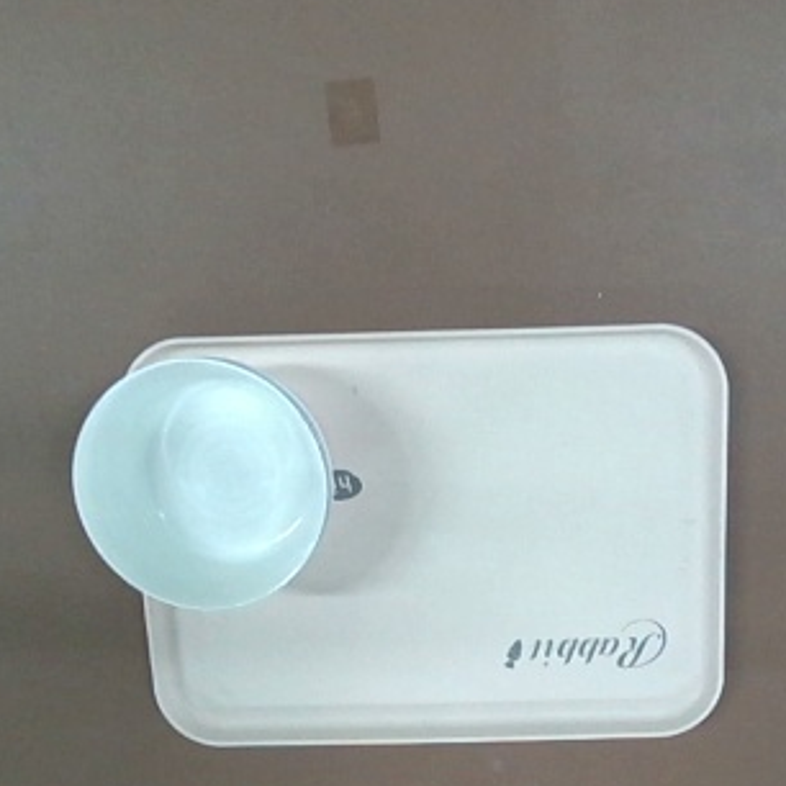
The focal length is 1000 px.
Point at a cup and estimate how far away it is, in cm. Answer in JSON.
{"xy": [201, 466], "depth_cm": 50.3}
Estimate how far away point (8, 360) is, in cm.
51.0
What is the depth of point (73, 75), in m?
0.48
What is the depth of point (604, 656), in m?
0.54
